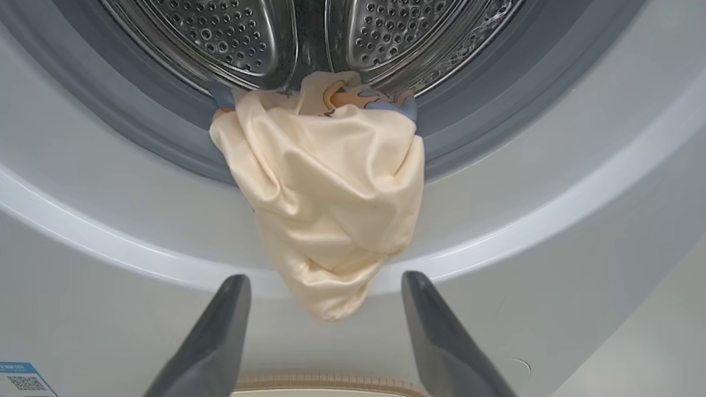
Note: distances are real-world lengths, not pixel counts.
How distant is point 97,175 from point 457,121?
0.617ft

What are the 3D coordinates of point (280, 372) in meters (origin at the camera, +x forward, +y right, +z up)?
(0.317, -0.061, -0.147)

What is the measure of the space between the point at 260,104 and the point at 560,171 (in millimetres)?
168

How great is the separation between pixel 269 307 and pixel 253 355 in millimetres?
66

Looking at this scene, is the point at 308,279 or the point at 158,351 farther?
the point at 158,351

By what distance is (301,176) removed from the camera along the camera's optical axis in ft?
0.548

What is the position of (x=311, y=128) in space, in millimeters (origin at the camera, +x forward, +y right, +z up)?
(173, -18, 31)

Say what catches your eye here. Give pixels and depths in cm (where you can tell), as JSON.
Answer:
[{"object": "white washing machine", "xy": [49, 256], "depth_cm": 19.9}, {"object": "blue sticker", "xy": [15, 387]}, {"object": "grey gasket", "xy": [144, 112]}]

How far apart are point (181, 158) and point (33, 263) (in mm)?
109

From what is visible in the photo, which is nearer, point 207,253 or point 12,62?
point 12,62

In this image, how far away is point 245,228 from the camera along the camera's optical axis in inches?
9.01

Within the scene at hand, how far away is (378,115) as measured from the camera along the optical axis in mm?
185

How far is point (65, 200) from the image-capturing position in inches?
7.71

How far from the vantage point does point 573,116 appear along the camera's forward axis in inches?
8.04

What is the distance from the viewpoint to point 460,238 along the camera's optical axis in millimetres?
245

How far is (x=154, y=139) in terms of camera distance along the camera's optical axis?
0.608 feet

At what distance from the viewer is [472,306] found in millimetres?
286
